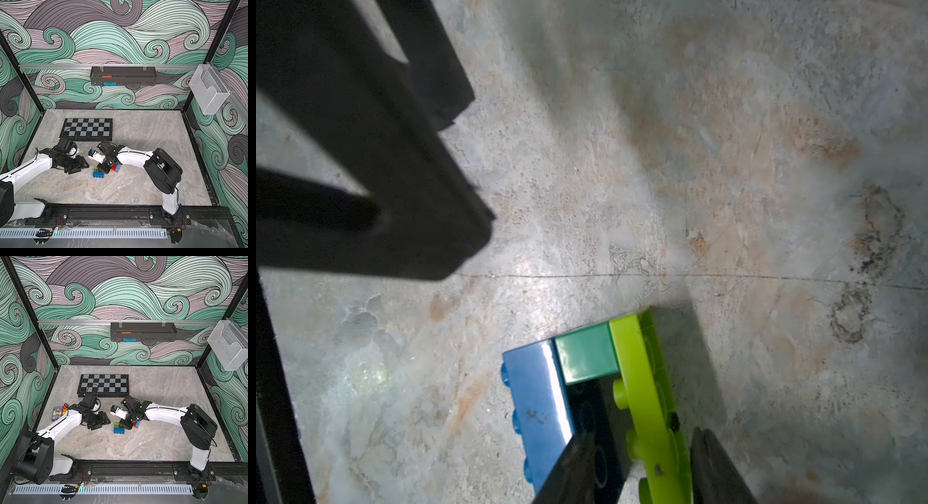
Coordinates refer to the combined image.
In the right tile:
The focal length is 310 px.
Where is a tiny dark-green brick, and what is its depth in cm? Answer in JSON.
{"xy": [587, 357], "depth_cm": 10.4}
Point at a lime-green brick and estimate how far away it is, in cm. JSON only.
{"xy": [651, 380], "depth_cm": 9.8}
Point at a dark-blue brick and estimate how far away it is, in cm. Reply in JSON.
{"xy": [533, 404], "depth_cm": 10.5}
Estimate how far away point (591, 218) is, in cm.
12.8
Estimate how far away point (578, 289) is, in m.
0.129
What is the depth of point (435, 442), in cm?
14.0
